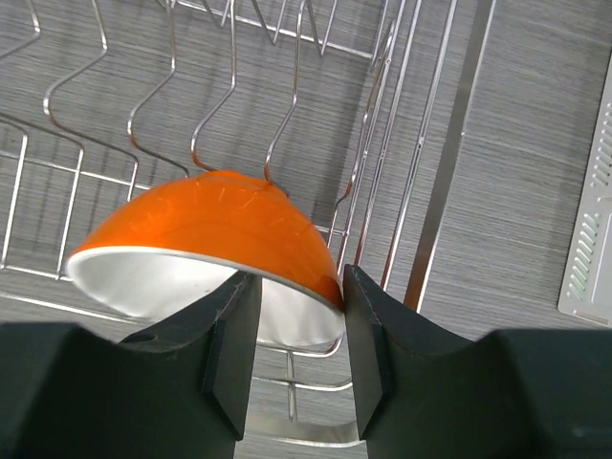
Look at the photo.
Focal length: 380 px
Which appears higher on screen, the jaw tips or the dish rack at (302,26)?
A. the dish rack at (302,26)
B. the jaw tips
A
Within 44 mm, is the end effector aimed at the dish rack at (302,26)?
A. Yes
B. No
A
